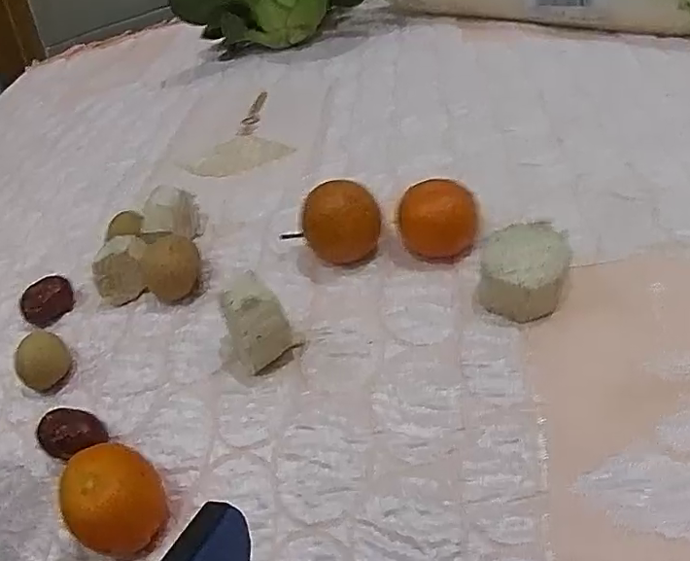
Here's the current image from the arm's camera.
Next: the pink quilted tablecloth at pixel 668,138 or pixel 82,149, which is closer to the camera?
the pink quilted tablecloth at pixel 668,138
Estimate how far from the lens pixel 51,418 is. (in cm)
about 19.7 cm
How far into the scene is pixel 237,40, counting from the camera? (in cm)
about 46.1 cm
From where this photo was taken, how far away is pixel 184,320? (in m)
about 0.243 m
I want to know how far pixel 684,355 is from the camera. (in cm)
about 17.4 cm
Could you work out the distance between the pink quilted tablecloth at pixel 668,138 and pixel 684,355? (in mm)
about 149 mm
